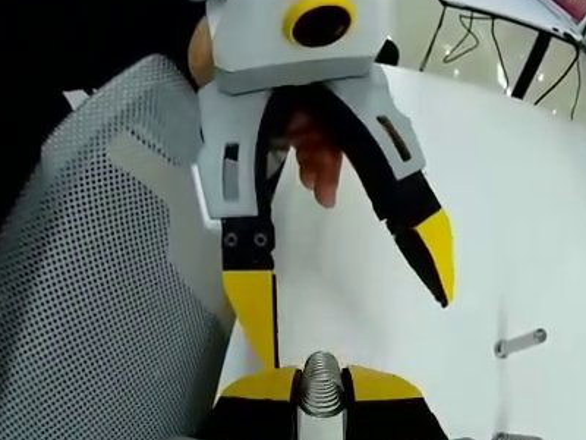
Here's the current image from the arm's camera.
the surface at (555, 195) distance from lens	11.2 inches
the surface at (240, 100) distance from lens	5.1 inches
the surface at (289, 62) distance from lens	4.5 inches
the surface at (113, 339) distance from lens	6.8 inches
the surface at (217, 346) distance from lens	10.4 inches
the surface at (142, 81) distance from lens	6.8 inches
